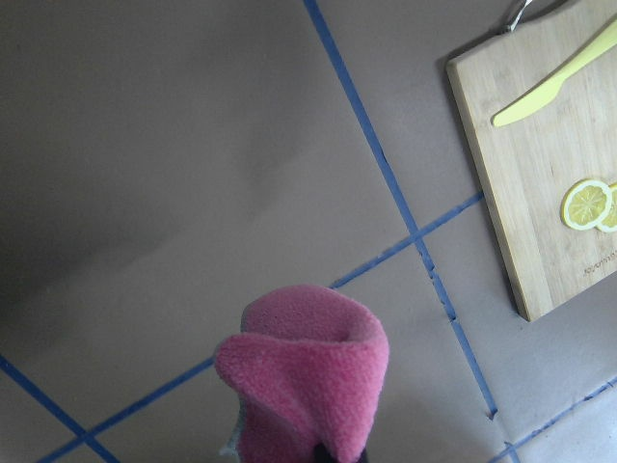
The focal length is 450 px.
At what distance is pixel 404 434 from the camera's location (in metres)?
0.57

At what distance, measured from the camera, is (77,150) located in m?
0.36

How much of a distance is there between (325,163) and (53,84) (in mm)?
229

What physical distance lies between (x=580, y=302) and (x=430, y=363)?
0.706 feet

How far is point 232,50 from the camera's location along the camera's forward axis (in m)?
0.36

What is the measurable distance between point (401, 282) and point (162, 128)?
11.28 inches

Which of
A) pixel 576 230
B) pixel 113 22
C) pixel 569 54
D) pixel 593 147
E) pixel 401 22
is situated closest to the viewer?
pixel 113 22

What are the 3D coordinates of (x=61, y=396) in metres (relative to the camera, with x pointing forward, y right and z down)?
(0.425, -0.236, 0.155)

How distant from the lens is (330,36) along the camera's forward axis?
382 millimetres

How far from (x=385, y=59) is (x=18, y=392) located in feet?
1.48

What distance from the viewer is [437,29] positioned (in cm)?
40.6

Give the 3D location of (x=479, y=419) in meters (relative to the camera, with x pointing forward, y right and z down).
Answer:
(0.596, 0.227, 0.246)

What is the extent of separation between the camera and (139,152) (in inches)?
14.63

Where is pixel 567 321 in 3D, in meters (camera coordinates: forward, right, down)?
(0.577, 0.333, 0.113)

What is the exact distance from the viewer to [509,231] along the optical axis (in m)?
0.48

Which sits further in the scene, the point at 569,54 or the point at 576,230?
the point at 576,230

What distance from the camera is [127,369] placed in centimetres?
43.4

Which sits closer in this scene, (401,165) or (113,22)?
(113,22)

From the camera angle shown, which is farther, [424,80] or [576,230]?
[576,230]

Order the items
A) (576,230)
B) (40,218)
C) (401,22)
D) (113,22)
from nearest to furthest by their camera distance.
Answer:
(113,22), (40,218), (401,22), (576,230)

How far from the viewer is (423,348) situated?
1.727 feet

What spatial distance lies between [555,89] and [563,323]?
12.00 inches

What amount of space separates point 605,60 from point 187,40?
1.311 feet
